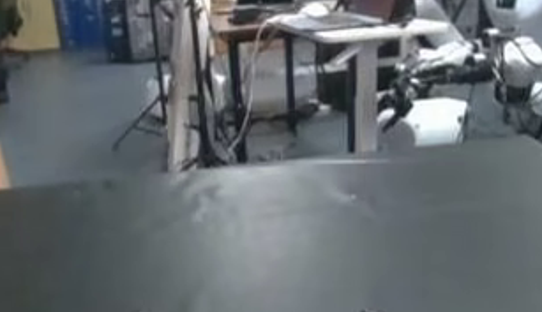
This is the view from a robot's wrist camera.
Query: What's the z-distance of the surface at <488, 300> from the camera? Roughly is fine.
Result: 39 cm.
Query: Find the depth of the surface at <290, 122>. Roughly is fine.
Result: 364 cm.
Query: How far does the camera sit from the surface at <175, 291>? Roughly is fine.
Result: 42 cm.
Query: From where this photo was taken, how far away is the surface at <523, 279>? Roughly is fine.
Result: 42 cm.
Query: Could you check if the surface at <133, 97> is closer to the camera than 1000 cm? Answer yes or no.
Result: Yes.
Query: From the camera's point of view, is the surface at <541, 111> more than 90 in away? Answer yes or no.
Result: No.
